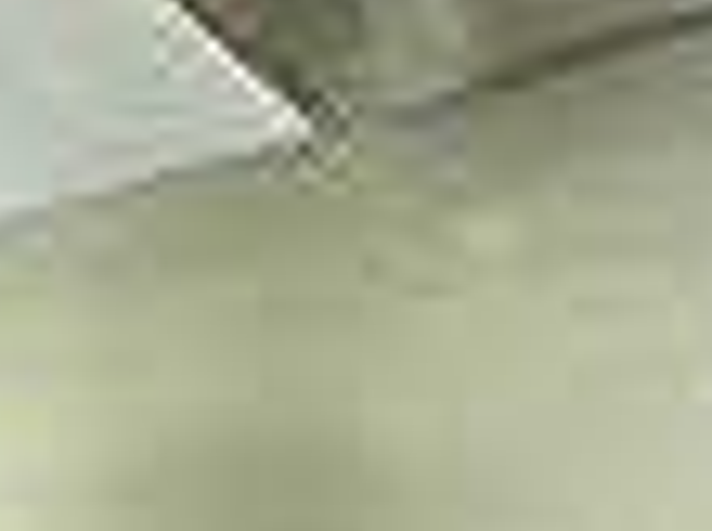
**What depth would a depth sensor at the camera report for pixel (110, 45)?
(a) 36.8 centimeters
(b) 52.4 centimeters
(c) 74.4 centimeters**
c

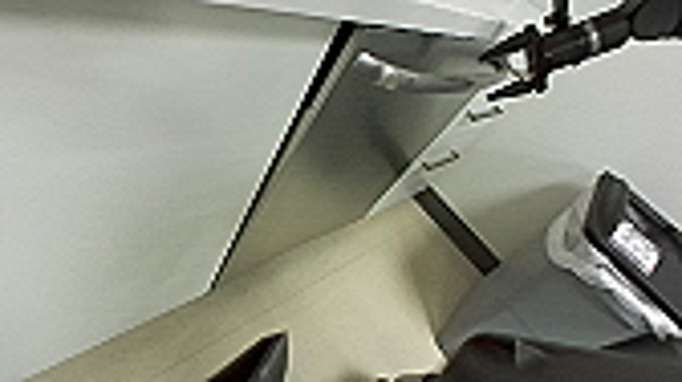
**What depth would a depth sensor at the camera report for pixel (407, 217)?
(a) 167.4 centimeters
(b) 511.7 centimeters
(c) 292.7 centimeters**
a

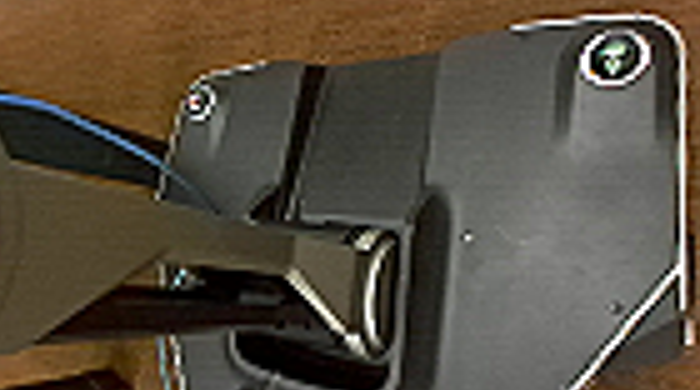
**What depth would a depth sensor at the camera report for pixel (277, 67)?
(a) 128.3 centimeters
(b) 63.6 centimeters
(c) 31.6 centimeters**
b

